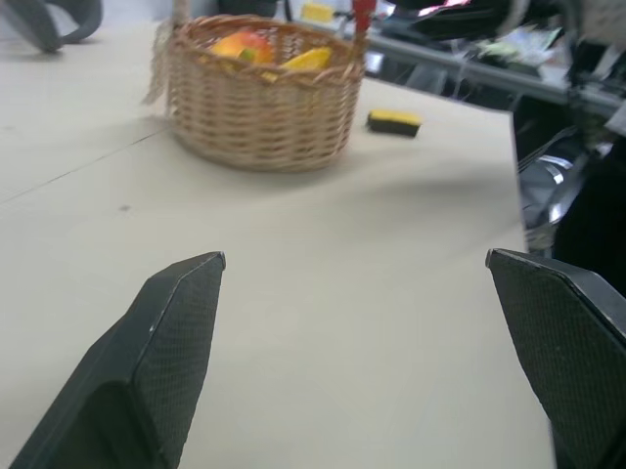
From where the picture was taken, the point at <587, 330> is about 6.4 centimeters away.
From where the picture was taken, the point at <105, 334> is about 6.4 centimeters away.
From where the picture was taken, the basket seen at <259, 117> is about 31.5 centimeters away.
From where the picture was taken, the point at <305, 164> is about 35.1 centimeters away.
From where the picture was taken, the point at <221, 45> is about 38.6 centimeters away.
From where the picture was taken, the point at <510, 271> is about 9.2 centimeters away.
